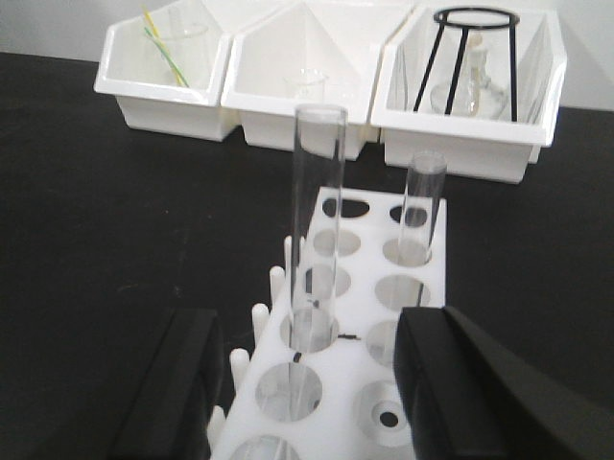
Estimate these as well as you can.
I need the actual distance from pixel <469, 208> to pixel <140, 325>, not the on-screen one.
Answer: 0.289 m.
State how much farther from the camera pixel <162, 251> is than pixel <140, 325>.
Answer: 0.067 m.
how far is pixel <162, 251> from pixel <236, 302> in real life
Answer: 0.091 m.
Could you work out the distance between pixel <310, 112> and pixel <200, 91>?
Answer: 0.379 m.
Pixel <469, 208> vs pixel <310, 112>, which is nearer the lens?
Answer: Pixel <310, 112>.
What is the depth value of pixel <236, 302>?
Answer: 0.334 m.
